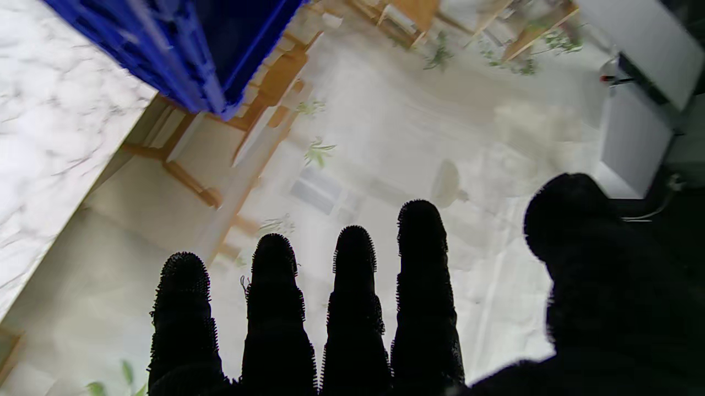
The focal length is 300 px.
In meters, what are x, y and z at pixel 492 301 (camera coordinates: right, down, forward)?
(0.327, 0.223, 0.669)

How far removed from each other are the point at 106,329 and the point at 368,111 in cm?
66.7

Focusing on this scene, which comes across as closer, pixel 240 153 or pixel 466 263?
pixel 240 153

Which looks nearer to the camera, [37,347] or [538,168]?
[37,347]

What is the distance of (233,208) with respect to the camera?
592 mm

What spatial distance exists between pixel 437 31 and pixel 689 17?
260.7 cm

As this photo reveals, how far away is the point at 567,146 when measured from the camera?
2.961ft

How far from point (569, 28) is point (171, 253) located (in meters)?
1.50

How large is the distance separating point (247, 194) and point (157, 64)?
431 mm

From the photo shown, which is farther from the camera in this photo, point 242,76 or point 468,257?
point 468,257

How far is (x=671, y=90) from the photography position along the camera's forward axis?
177.7 centimetres

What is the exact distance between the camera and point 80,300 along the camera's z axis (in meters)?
0.48

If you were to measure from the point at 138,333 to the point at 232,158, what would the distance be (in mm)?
350

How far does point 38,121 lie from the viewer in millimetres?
280

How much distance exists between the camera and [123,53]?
196 mm

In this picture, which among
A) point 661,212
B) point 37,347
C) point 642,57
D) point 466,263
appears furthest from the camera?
point 661,212

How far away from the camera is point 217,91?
229 millimetres

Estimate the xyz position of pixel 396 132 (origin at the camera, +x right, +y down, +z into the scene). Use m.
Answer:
(0.127, -0.172, 0.745)

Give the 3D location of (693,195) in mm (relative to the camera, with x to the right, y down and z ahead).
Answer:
(2273, -42, 1918)

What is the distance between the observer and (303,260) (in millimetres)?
585

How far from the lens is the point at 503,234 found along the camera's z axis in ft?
2.37

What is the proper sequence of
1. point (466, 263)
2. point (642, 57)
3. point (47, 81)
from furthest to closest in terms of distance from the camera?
point (642, 57)
point (466, 263)
point (47, 81)

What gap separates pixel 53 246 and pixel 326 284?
46.6cm
